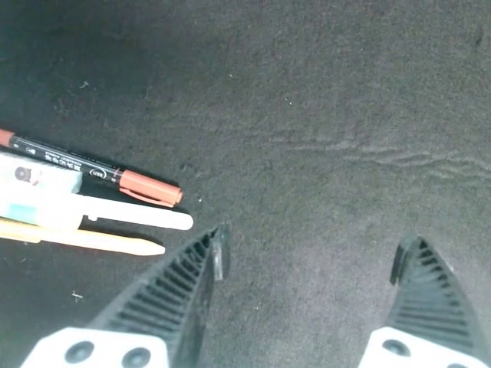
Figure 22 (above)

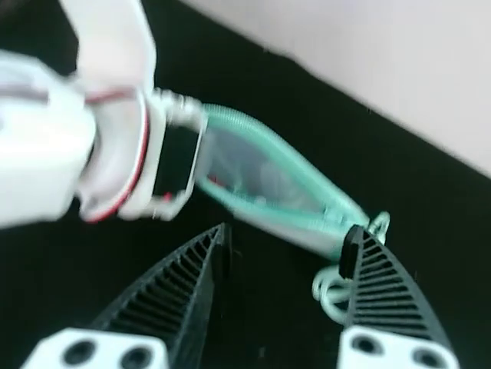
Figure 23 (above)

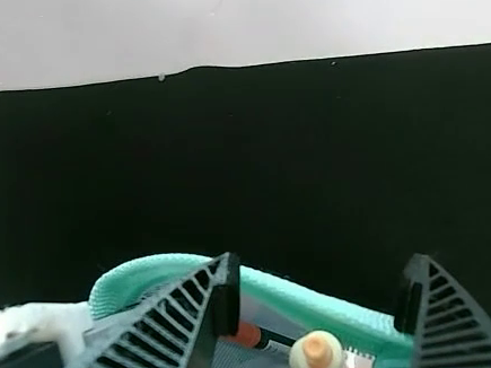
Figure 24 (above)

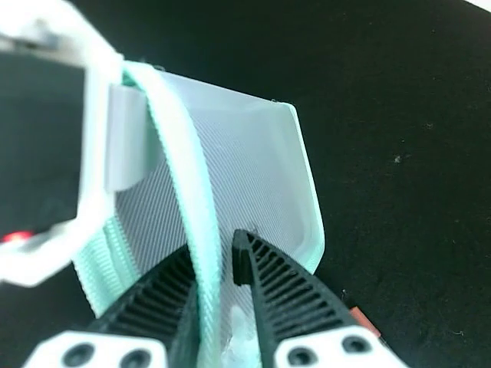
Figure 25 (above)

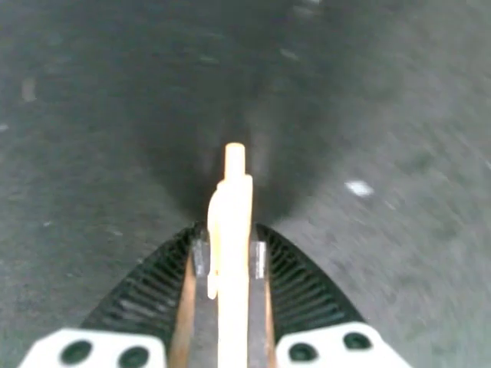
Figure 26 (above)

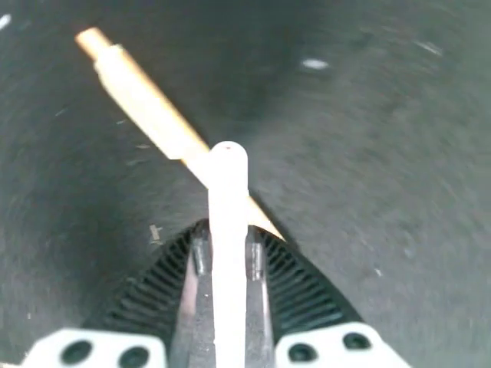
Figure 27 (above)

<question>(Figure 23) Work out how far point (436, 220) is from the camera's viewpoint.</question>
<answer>15.9 inches</answer>
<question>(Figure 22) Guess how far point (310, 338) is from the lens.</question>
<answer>10.4 inches</answer>
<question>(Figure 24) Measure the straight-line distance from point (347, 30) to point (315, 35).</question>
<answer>1.1 inches</answer>
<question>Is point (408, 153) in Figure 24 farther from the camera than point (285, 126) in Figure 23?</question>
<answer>no</answer>
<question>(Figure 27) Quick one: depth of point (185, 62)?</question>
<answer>6.2 inches</answer>
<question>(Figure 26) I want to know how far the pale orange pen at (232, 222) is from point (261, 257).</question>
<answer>0.6 inches</answer>
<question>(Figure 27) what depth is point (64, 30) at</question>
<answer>6.0 inches</answer>
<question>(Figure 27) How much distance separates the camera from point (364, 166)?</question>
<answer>6.9 inches</answer>
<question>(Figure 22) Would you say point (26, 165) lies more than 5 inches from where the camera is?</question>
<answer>yes</answer>
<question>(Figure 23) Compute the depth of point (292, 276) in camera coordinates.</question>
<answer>14.9 inches</answer>
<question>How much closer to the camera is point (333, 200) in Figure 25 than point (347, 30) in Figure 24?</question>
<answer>4.0 inches</answer>
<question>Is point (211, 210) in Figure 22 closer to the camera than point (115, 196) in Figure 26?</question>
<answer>no</answer>
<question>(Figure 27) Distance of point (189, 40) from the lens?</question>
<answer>6.1 inches</answer>
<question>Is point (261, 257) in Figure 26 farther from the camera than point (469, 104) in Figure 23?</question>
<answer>no</answer>
